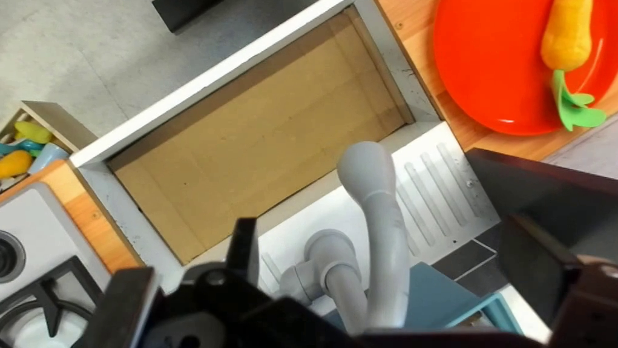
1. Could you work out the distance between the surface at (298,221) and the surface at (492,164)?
I get 18 centimeters.
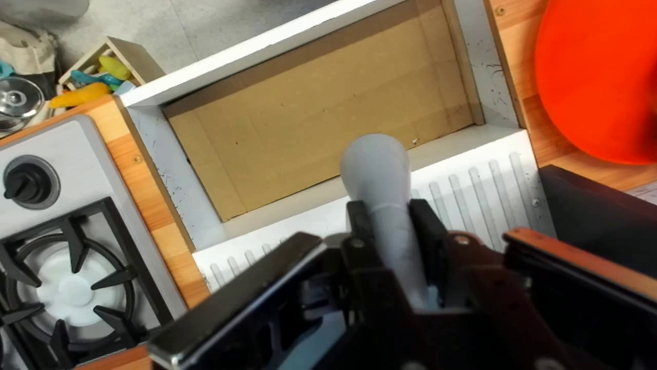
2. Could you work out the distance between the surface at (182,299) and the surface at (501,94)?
I get 36 centimeters.
